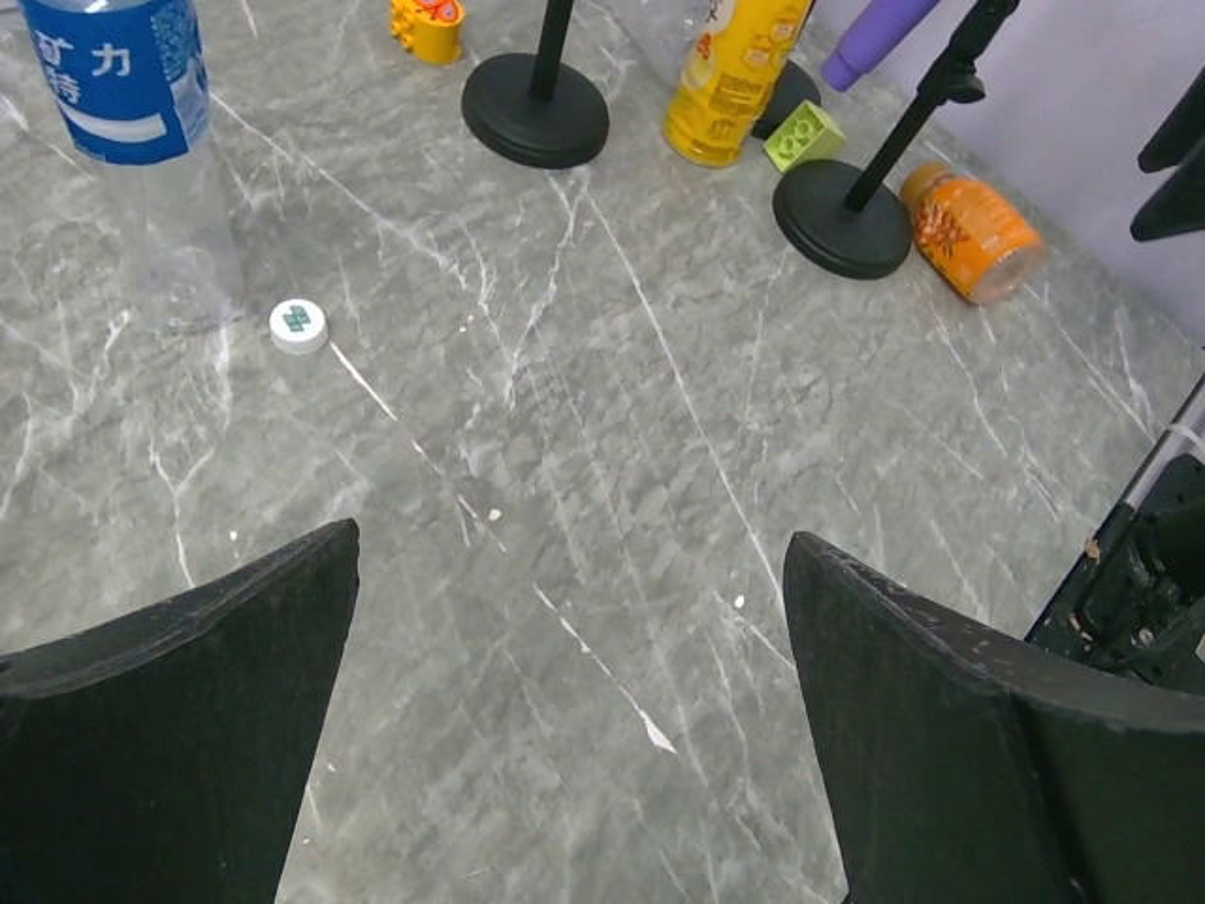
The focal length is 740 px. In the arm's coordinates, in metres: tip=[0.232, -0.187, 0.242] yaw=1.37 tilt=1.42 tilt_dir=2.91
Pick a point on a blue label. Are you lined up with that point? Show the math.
Blue label: at (123, 70)
Where the gripper would land if lowered vertically: (466, 739)
Offset right in the image ≈ -0.164 m
Offset up in the image ≈ 0.197 m
Image right, in the arm's axes = (cos(yaw), sin(yaw)) = (cos(1.37), sin(1.37)) = (0.199, 0.980)
Image up, in the arm's axes = (-sin(yaw), cos(yaw)) = (-0.980, 0.199)
Move = offset right × image right + offset up × image up = -0.164 × (0.199, 0.980) + 0.197 × (-0.980, 0.199) = (-0.226, -0.122) m
New position = tip + move = (0.232, -0.187) + (-0.226, -0.122) = (0.006, -0.309) m
Distance to move = √((-0.226)² + (-0.122)²) = 0.257 m
Lined up (within 0.02 m)? 0.257 ≥ 0.02, so no
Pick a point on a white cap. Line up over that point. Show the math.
White cap: at (298, 321)
Where the gripper would land if lowered vertically: (466, 739)
Offset right in the image ≈ -0.117 m
Offset up in the image ≈ 0.208 m
Image right, in the arm's axes = (cos(yaw), sin(yaw)) = (cos(1.37), sin(1.37)) = (0.199, 0.980)
Image up, in the arm's axes = (-sin(yaw), cos(yaw)) = (-0.980, 0.199)
Move = offset right × image right + offset up × image up = -0.117 × (0.199, 0.980) + 0.208 × (-0.980, 0.199) = (-0.227, -0.073) m
New position = tip + move = (0.232, -0.187) + (-0.227, -0.073) = (0.005, -0.260) m
Distance to move = √((-0.227)² + (-0.073)²) = 0.238 m
Lined up already (within 0.02 m)? 0.238 ≥ 0.02, so no
